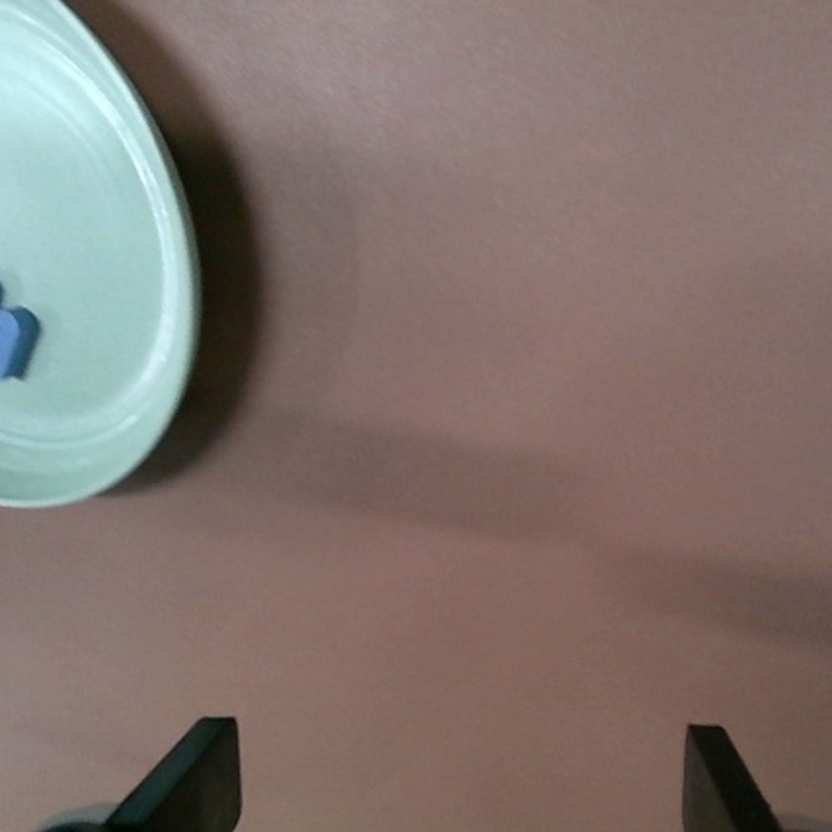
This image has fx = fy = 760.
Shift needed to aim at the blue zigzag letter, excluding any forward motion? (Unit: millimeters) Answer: 185 mm left, then 106 mm up.
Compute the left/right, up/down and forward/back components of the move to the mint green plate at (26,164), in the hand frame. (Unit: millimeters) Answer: 165 mm left, then 165 mm up, then 121 mm forward.
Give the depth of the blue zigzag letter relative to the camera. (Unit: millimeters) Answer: 289 mm.
